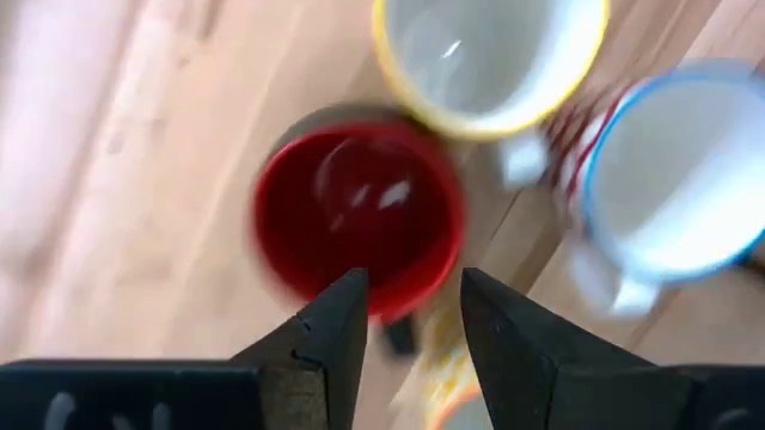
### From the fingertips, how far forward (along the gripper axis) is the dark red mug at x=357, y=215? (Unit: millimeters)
148 mm forward.

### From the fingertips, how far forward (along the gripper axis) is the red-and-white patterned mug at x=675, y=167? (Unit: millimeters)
75 mm forward.

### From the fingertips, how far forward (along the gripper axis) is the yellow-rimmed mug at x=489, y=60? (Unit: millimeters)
163 mm forward.

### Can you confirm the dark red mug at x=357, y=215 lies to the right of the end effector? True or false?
False.

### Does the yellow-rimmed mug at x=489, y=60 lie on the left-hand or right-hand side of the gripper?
Pretty sure it's right.

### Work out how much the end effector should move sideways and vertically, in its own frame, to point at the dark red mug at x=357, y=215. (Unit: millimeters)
You'd move 29 mm left and 31 mm down.

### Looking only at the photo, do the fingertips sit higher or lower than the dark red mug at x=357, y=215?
The fingertips are lower in the photo.

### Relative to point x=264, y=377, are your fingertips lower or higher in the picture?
In the picture, the fingertips appear higher than point x=264, y=377.

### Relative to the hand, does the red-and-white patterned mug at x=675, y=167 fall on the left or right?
Right, no doubt.

